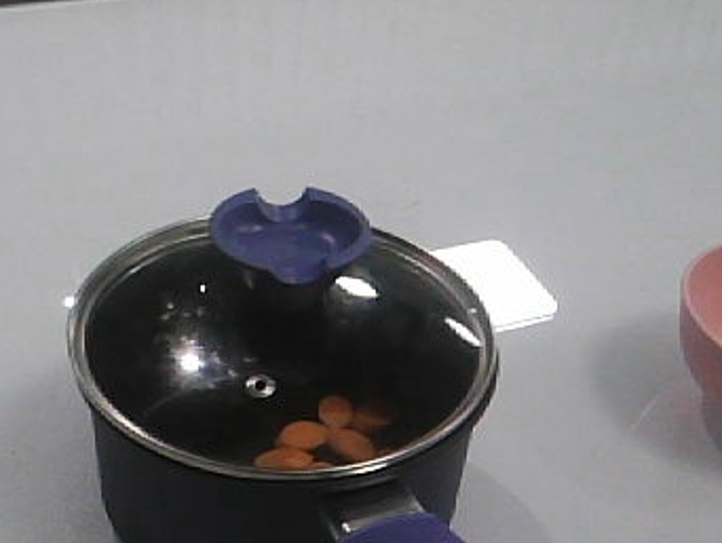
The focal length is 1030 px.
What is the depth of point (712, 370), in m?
0.48
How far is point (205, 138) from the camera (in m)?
0.73
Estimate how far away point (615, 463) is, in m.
0.49
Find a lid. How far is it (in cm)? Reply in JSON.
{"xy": [315, 389], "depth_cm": 44.4}
